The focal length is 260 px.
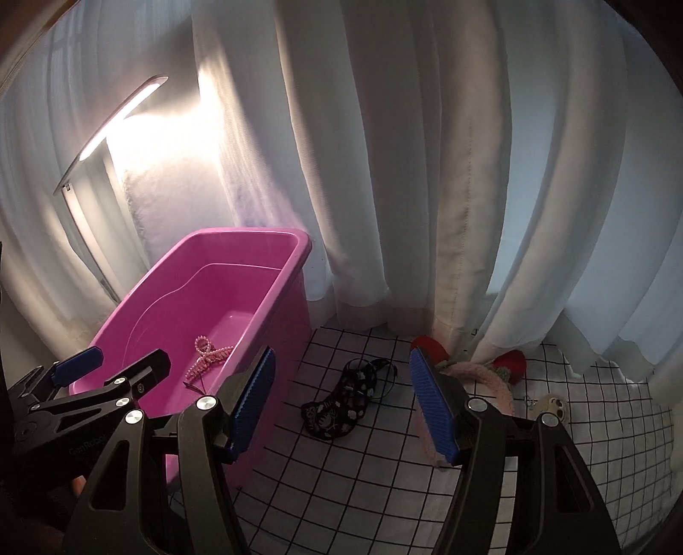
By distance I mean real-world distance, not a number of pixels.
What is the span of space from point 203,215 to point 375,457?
484mm

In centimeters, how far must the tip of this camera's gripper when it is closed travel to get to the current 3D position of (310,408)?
25.0

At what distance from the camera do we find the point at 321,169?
260 millimetres

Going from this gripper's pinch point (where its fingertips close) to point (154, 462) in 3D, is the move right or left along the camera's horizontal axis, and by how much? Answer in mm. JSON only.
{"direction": "left", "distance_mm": 60}

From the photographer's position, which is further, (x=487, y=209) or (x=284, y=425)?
(x=284, y=425)

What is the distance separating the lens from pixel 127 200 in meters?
0.31

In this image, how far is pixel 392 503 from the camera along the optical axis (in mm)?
244

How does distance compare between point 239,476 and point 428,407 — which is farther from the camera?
point 239,476

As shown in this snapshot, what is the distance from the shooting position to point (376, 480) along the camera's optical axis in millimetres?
269

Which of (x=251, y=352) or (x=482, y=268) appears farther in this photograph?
(x=482, y=268)

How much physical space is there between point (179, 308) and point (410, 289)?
380 mm

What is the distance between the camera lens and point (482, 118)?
0.17 m

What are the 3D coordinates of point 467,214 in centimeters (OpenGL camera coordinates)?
(12.7, 7.9, -23.9)

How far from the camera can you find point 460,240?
0.862 ft

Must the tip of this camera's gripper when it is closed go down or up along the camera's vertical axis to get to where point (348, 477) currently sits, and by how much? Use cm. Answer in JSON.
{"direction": "down", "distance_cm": 20.2}

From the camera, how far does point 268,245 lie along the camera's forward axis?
0.38 meters

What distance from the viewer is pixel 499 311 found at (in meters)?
0.29

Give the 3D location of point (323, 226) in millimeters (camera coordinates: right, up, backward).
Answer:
(-24, 81, -323)

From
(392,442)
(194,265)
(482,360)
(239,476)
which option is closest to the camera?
(239,476)

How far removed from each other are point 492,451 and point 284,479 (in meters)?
0.33

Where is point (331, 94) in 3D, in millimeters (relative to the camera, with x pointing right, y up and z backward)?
(-11, 193, -207)

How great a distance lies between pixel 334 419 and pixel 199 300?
1.034 ft

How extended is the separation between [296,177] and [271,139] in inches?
2.23

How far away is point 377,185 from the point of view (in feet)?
0.90

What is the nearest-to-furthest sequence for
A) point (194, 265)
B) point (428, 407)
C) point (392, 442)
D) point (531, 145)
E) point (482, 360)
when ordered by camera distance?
point (428, 407), point (531, 145), point (392, 442), point (482, 360), point (194, 265)

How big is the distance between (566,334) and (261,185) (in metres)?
0.54

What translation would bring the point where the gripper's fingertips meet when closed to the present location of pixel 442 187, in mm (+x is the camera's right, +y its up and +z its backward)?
(101, 143, -112)
